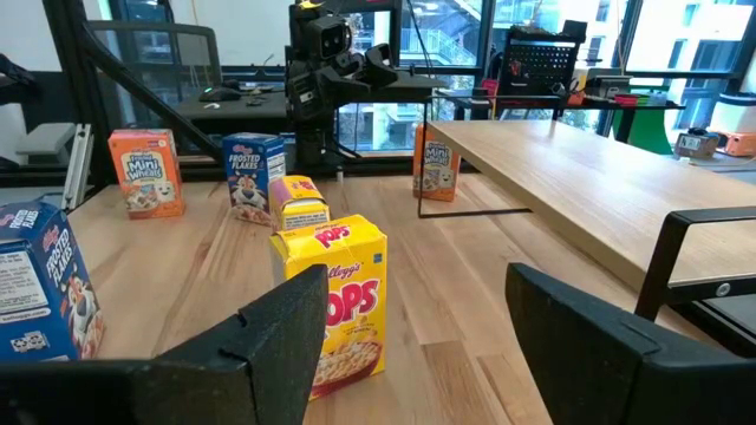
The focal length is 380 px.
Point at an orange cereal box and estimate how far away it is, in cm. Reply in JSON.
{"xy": [143, 148], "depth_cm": 52.1}
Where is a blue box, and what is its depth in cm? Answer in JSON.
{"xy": [253, 151], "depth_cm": 51.4}
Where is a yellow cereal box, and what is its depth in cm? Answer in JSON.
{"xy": [298, 202], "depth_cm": 31.1}
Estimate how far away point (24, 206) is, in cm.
28.1
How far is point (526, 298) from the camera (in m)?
0.091
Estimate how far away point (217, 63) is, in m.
1.588
